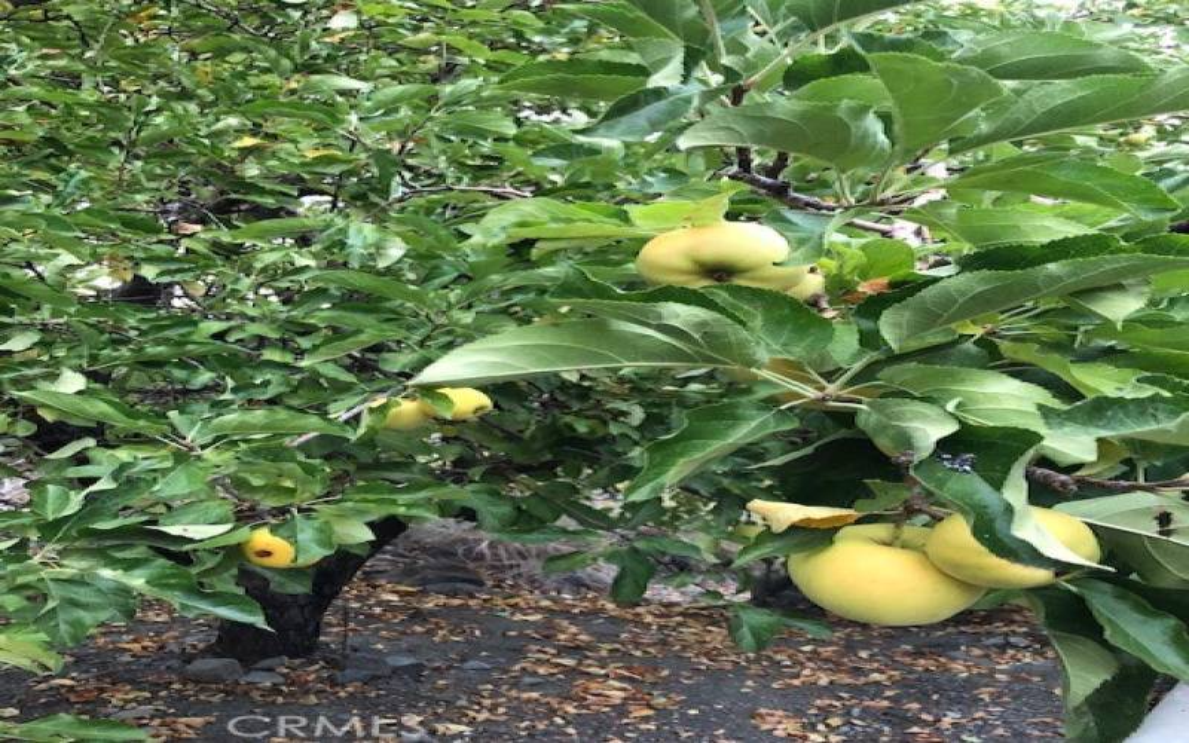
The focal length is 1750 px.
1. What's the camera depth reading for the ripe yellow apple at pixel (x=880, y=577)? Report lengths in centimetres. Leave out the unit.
61
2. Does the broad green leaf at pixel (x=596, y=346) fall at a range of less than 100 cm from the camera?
Yes
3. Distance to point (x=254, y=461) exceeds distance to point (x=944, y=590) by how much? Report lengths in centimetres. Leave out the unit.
23
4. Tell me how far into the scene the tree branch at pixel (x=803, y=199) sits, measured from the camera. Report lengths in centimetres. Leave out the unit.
67
